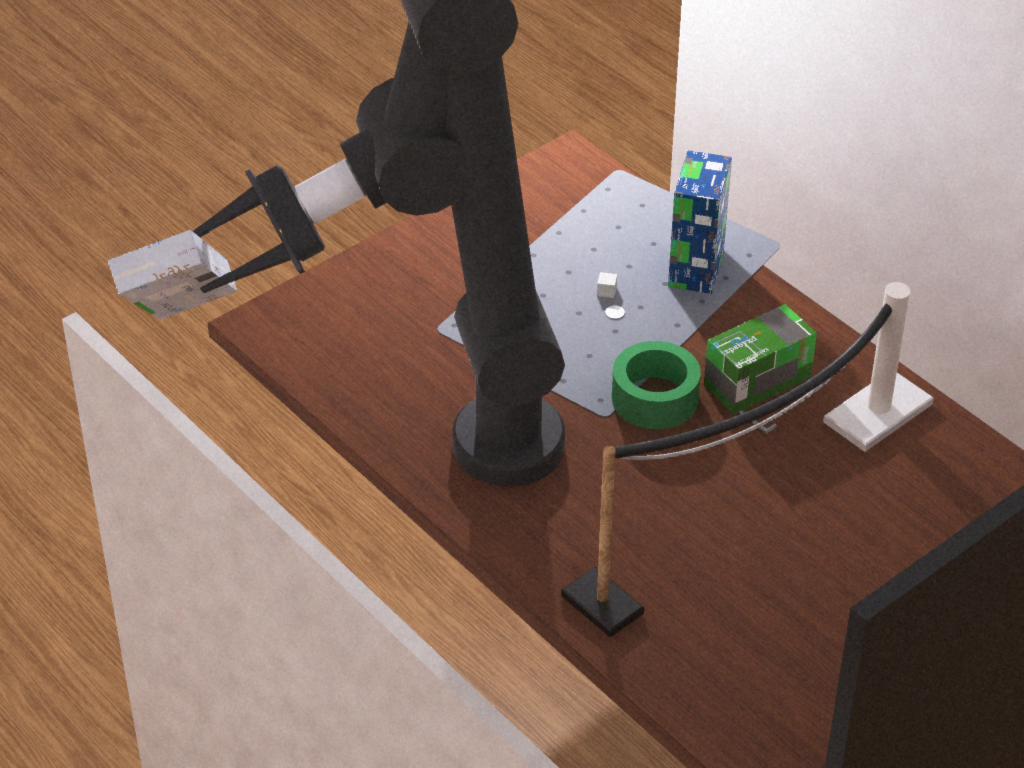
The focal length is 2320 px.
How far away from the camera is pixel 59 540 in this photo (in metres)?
3.855

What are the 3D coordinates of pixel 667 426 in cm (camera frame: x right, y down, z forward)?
(19.1, 5.2, 285.6)

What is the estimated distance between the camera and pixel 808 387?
8.870ft

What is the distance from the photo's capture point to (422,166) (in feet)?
8.052

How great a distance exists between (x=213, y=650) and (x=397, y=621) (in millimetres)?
543

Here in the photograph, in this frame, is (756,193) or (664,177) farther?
(664,177)

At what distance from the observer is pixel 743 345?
2853 mm

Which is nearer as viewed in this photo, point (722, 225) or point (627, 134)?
point (722, 225)

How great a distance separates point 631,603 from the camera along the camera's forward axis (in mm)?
2637

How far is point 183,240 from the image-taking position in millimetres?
2420

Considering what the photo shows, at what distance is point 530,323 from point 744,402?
1.170 ft

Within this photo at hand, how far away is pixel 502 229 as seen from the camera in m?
2.537

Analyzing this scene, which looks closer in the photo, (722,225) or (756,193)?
(722,225)

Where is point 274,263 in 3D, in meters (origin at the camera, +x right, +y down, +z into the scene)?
(-0.256, -0.130, 2.499)

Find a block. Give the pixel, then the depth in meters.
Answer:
(607,285), 3.017 meters

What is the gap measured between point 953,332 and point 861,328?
189 millimetres

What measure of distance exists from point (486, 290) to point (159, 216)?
6.497ft

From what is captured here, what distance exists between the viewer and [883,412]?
285.7 cm
